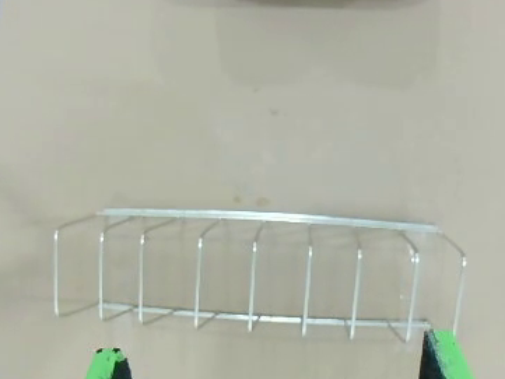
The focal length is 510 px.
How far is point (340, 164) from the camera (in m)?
0.436
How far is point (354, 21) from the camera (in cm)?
42.5
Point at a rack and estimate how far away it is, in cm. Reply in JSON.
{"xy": [326, 241], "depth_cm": 44.2}
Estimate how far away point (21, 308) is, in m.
0.463
